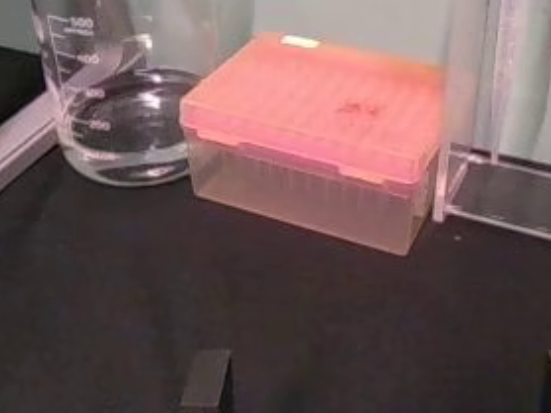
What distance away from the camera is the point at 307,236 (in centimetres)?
35.9

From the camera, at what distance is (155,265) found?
1.141ft

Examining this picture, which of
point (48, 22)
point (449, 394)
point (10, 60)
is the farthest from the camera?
point (10, 60)

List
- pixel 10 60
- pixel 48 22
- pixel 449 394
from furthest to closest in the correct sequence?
pixel 10 60
pixel 48 22
pixel 449 394

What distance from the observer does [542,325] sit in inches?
12.11

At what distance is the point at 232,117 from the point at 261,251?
61 millimetres

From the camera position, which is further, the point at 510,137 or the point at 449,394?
the point at 510,137

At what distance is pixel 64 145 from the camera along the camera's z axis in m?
0.400

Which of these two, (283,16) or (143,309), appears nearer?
(143,309)

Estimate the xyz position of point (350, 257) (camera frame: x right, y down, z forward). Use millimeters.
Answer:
(34, 22, 345)

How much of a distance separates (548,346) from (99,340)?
6.82 inches

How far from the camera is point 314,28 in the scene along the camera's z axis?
412 mm

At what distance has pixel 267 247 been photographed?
0.354 meters

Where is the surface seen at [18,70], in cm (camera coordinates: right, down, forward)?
(-15.9, -8.6, 49.4)

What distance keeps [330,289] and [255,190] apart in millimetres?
63

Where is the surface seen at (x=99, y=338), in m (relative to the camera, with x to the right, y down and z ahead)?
(-0.067, 0.050, 0.315)

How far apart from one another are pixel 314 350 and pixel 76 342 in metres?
0.092

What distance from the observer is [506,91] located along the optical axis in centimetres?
37.5

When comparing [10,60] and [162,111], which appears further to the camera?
[10,60]

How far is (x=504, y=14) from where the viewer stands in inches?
13.84

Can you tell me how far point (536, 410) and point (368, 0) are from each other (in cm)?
21.5

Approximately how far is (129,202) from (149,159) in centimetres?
2.3

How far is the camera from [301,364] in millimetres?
300
